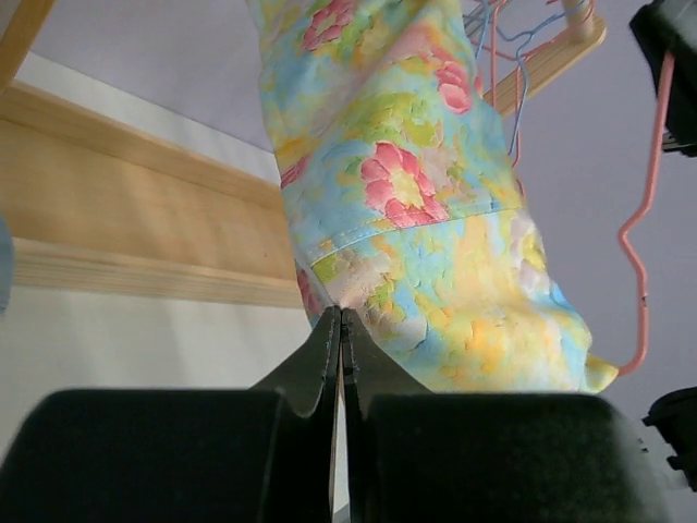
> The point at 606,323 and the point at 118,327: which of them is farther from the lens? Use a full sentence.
Comparing the point at 606,323 with the point at 118,327, the object at greater depth is the point at 606,323.
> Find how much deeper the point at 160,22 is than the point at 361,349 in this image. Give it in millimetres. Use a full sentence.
The distance from the camera to the point at 160,22 exceeds that to the point at 361,349 by 511 mm.
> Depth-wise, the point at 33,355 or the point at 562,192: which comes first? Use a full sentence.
Looking at the point at 33,355 and the point at 562,192, what sits nearer the lens is the point at 33,355.
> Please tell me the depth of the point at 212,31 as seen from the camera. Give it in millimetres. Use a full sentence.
In this image, the depth of the point at 212,31 is roughly 664 mm.
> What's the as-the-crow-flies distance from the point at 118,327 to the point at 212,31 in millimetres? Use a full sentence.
The distance from the point at 118,327 to the point at 212,31 is 491 mm.
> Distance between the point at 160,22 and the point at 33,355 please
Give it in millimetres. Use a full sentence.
The straight-line distance between the point at 160,22 and the point at 33,355 is 504 mm.
